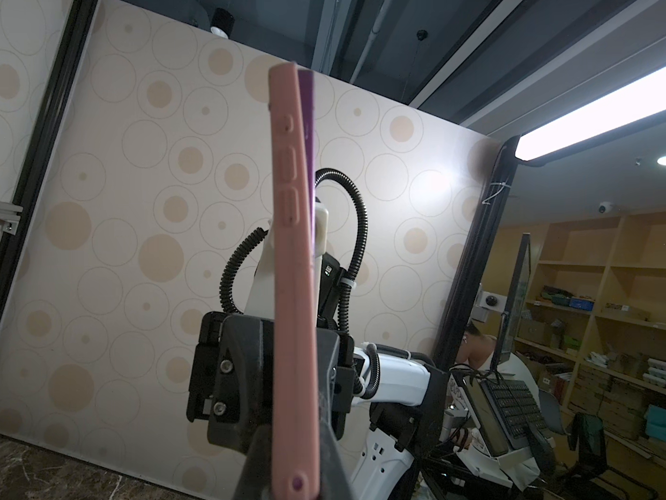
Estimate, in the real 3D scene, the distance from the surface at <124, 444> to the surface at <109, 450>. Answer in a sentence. The estimated distance from the surface at <109, 450> to the surface at <124, 444> is 1.4 in.
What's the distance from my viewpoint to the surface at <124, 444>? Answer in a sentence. The camera is separated from the surface at <124, 444> by 26.0 in.
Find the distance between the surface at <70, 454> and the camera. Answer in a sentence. Seen from the camera, the surface at <70, 454> lies at a depth of 25.0 in.
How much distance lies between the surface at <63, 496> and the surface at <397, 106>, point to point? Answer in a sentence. The distance separating the surface at <63, 496> and the surface at <397, 106> is roughly 40.2 in.
